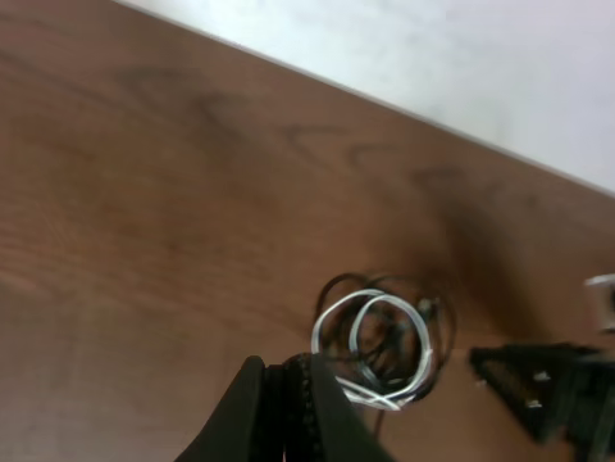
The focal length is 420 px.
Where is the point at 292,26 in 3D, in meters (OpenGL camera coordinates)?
(-0.018, 0.245, -0.498)

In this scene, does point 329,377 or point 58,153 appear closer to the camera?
point 329,377

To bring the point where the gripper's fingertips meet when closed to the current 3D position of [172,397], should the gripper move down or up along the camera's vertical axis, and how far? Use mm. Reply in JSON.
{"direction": "down", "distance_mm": 123}

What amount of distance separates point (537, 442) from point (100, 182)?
434 millimetres

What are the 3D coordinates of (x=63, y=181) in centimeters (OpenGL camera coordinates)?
(-24.2, 4.9, -39.8)

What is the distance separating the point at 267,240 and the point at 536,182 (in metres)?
0.501

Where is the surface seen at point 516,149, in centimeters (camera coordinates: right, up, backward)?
(34.2, 13.3, -69.8)

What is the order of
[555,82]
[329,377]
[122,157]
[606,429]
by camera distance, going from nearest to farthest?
[329,377] < [606,429] < [122,157] < [555,82]

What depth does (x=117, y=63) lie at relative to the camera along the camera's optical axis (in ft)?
1.499

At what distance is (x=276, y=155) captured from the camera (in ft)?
1.680

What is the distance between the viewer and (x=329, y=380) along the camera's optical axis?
7.9 cm

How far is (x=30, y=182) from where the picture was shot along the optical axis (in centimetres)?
38.5

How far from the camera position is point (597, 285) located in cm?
31.2

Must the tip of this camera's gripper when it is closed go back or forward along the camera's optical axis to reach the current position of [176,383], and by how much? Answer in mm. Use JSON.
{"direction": "forward", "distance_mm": 297}

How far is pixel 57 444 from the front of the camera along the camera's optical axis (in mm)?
338

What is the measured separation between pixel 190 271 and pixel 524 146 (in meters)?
0.568

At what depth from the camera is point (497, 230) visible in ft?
2.103

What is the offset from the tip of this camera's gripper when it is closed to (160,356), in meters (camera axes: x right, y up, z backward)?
(-0.135, -0.086, -0.297)

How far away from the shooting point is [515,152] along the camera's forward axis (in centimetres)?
70.6

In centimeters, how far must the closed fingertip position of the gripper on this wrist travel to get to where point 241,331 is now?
35.0

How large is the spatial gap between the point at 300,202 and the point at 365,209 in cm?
9.3

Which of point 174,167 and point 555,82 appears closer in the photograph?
point 174,167

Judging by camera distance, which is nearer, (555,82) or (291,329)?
(291,329)

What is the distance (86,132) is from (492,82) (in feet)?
1.656

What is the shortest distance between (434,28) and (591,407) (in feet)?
1.339

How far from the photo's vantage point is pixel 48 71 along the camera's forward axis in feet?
1.384

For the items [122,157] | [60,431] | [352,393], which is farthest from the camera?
[352,393]
